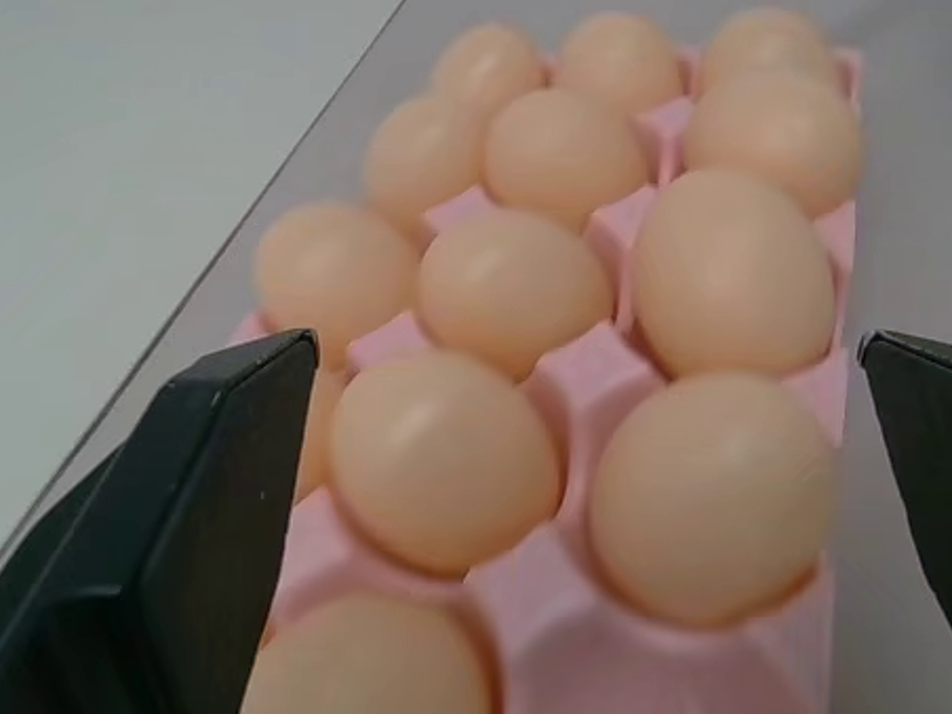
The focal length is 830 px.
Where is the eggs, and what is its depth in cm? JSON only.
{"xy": [731, 266], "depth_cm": 15.1}
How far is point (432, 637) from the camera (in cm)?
12.7
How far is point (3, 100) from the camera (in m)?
0.43
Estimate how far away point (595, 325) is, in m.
0.17
